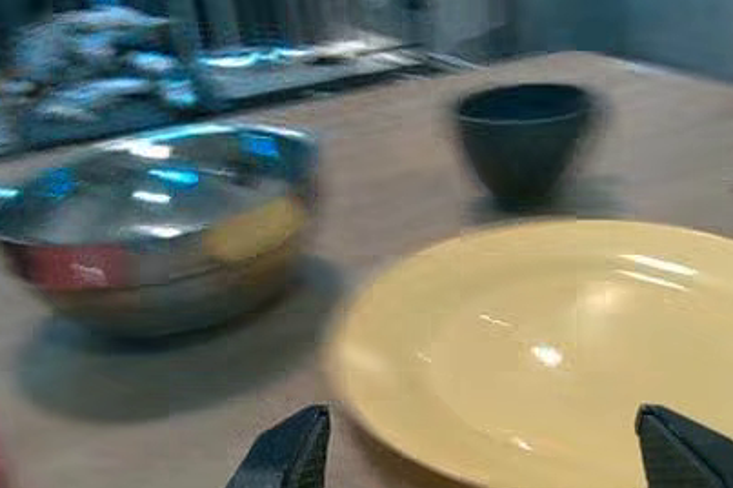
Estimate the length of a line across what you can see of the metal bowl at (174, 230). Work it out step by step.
Physical span ≈ 15.0 cm
Opposite edges: (10, 267), (317, 199)
Span in the image = √((317 - 10)² + (267 - 199)²) = 314 px
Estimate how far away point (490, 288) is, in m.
0.353
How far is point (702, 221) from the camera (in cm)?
42.8
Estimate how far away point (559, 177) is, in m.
0.472
